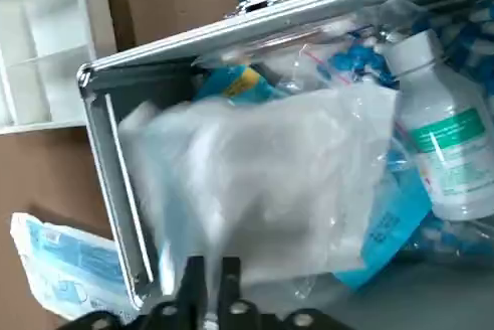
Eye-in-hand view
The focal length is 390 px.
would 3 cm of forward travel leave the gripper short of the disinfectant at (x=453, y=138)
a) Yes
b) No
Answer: a) Yes
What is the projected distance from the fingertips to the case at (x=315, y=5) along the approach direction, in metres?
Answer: 0.006 m
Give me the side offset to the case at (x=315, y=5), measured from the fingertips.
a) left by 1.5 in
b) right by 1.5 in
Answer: b) right by 1.5 in
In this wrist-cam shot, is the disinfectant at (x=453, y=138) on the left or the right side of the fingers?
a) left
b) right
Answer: b) right
